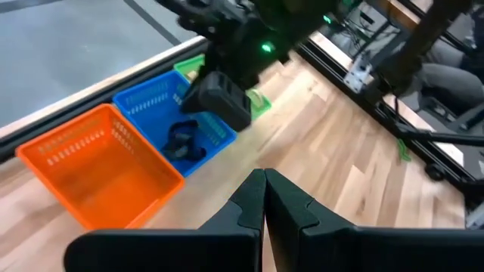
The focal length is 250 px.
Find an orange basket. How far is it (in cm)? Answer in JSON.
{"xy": [110, 177], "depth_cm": 33.5}
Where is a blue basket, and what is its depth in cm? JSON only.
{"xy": [148, 102], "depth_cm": 39.7}
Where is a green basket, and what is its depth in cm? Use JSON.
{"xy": [189, 65], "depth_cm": 43.0}
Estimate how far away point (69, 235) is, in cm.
28.8
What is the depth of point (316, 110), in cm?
59.1
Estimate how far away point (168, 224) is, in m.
0.338
